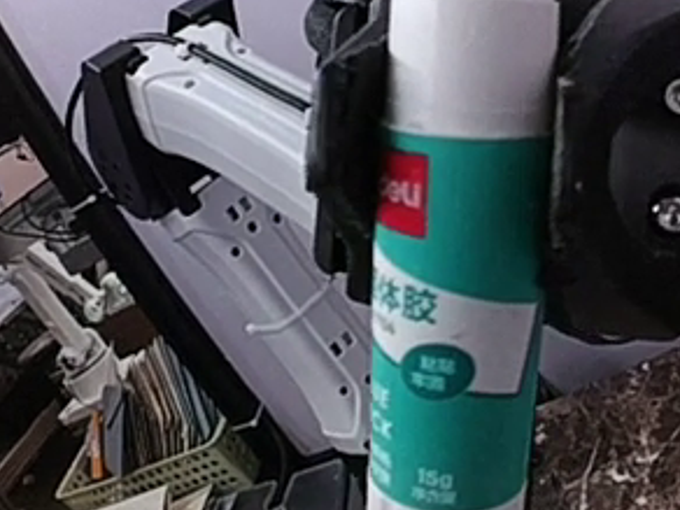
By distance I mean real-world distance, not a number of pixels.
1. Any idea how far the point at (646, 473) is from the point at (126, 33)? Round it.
They're about 56 centimeters apart.
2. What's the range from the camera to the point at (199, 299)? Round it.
That's 79 centimeters.
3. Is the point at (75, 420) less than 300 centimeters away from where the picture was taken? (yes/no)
yes
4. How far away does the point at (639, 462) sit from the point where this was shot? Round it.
It's about 55 centimeters away.
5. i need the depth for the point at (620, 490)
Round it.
It's roughly 54 centimeters from the lens.
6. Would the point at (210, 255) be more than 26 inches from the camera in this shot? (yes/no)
no
